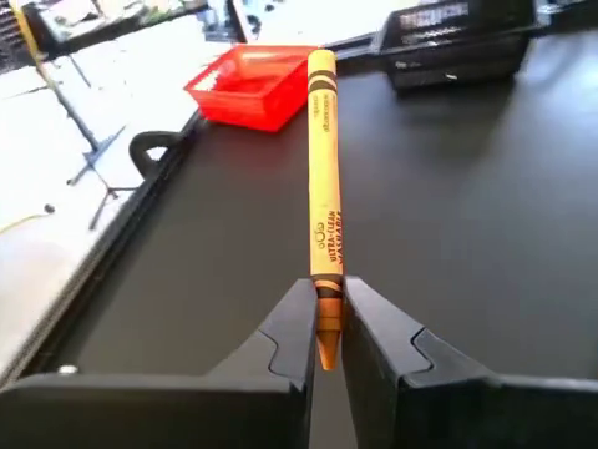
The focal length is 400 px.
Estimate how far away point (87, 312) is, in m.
0.351
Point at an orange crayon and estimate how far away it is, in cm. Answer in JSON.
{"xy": [322, 80], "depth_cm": 11.9}
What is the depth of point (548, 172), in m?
0.297
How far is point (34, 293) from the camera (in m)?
1.913
